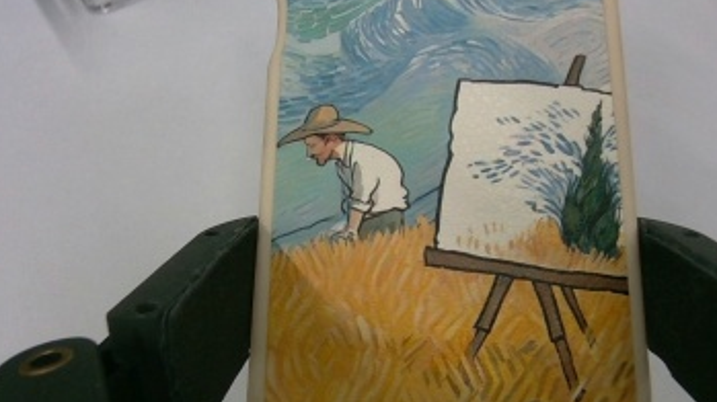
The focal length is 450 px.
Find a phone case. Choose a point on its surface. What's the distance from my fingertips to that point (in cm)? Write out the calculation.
Where the fingertips would meet: pixel (441, 238), depth ≈ 11.2 cm
Phone case: pixel (432, 275), depth ≈ 7.8 cm
Forward = object depth − fingertip depth = 7.8 − 11.2 = -3.4 cm
Right of the fingertips ≈ -0.4 cm
Down from the fingertips ≈ 0.4 cm
Straight-line distance = √(forward² + right² + down²) = √((-3.4)² + (-0.4)² + 0.4²) = 3.4 cm
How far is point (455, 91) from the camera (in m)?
0.086
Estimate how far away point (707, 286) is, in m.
0.069
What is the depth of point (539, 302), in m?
0.077
